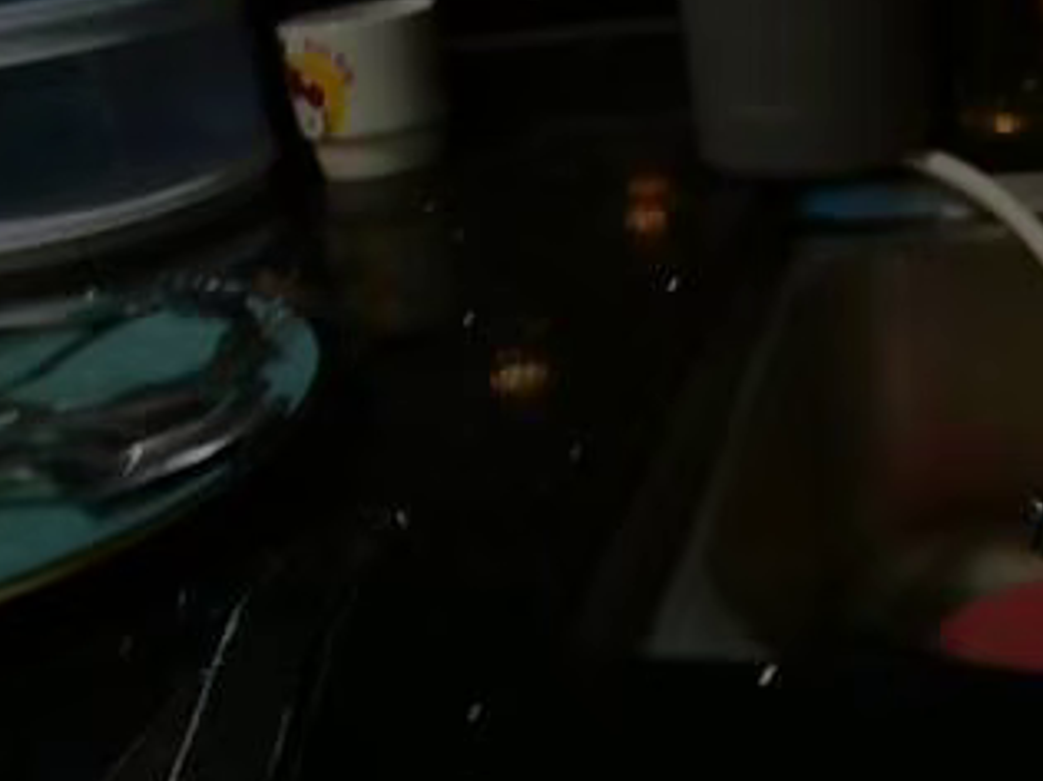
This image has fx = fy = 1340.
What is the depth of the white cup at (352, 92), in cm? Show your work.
Actual size: about 7.9 cm
Opposite edges: (292, 102), (443, 77)
Apparent size = sqrt((443 - 292)^2 + (102 - 77)^2) = 153 px
Distance from the camera = focal length * actual size / apparent size = 1340 * 7.9 / 153 = 69.2 cm
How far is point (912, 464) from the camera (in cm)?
61.8
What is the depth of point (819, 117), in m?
0.588
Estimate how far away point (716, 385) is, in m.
0.447
